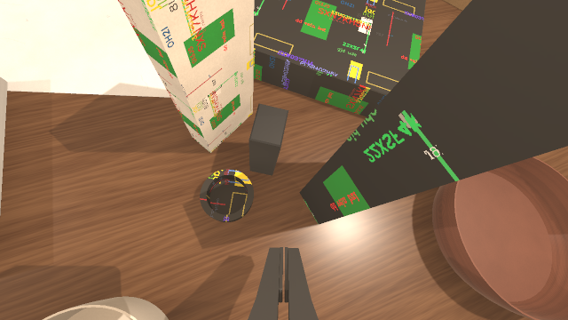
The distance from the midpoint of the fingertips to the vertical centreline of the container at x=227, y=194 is 51 mm.
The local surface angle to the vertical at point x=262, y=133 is 90°.
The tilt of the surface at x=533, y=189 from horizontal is 71°.
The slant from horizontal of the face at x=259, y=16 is 0°.
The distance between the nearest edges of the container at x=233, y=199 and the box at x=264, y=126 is 8 mm.
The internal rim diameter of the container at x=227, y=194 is 28 mm.
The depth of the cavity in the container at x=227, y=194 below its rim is 11 mm.
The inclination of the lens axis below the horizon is 69°.
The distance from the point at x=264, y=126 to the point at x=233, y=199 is 67 mm.
